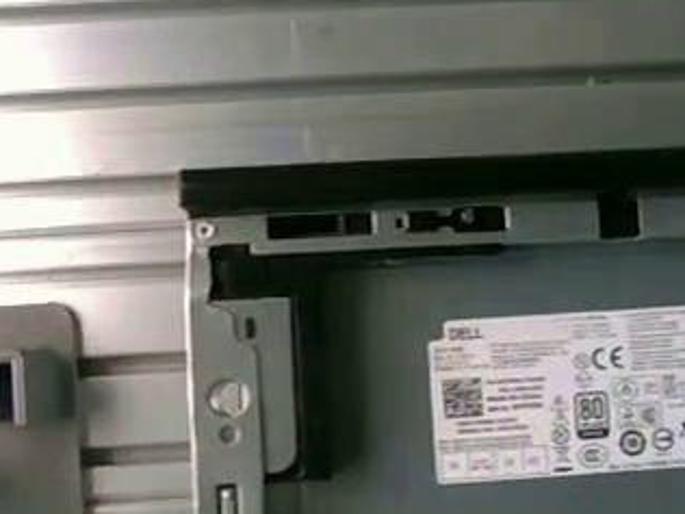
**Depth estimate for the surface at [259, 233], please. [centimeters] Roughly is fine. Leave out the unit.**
22

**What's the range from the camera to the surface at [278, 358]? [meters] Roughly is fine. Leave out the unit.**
0.21

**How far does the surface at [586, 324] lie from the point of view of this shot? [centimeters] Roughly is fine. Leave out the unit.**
23

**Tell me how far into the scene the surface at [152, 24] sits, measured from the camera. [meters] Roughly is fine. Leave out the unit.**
0.39

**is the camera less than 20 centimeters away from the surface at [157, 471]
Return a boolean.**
False

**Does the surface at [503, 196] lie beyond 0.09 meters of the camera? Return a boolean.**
True

